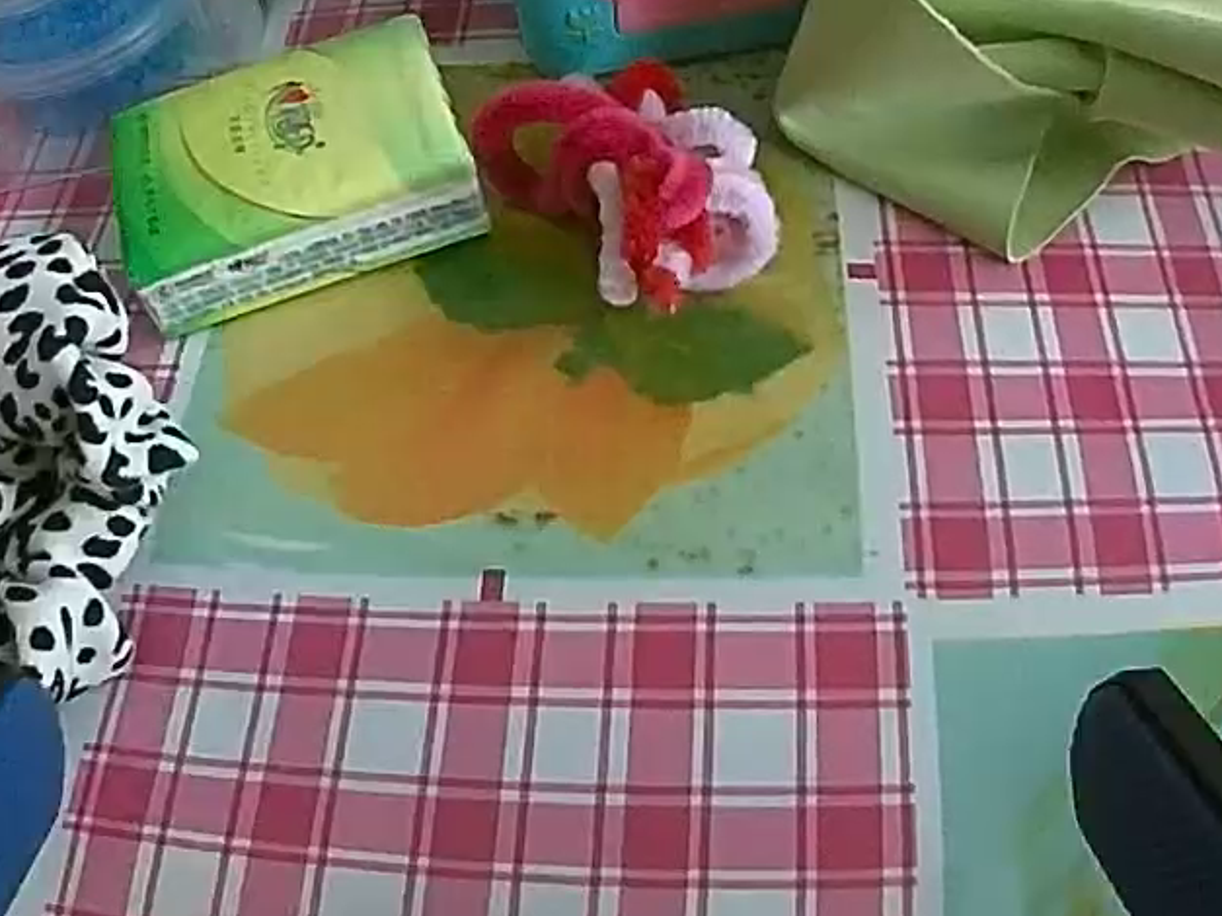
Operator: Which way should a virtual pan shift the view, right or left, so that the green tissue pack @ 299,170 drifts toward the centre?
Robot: left
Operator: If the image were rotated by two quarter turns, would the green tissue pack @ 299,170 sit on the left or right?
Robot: right
